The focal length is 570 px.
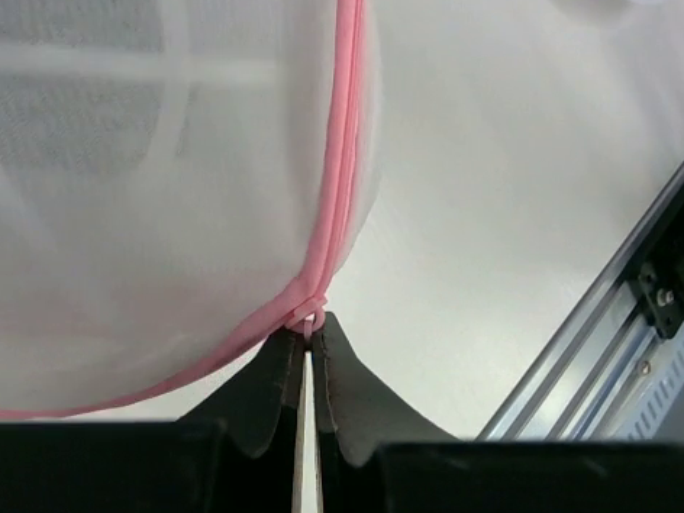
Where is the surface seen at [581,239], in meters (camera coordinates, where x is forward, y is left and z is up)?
(0.388, -0.160, 0.011)

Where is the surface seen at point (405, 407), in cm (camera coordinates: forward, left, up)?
(8.6, -0.9, -2.3)

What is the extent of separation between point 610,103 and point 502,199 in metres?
0.136

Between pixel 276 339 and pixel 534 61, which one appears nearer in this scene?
pixel 276 339

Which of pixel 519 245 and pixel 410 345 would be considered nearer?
pixel 410 345

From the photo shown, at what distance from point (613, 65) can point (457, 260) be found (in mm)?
207

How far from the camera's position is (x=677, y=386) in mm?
452

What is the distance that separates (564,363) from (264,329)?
0.303 m

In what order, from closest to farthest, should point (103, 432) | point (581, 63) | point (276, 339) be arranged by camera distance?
point (103, 432)
point (276, 339)
point (581, 63)

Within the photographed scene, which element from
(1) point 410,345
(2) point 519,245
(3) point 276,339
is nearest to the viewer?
(3) point 276,339

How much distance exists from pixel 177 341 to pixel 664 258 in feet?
1.339

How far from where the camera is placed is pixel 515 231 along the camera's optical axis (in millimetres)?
349

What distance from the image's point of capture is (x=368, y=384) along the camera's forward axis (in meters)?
0.095

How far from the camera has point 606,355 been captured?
40.2 centimetres

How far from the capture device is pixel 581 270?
0.388 metres

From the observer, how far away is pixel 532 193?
0.358 m

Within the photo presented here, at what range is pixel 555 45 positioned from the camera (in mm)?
371

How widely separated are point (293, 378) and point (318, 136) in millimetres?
53

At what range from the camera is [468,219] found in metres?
0.325

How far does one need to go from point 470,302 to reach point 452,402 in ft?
0.186

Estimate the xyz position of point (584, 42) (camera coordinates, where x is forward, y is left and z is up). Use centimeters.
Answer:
(39.0, -16.3, 14.4)

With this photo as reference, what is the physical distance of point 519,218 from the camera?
0.350 metres

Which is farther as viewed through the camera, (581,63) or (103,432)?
(581,63)
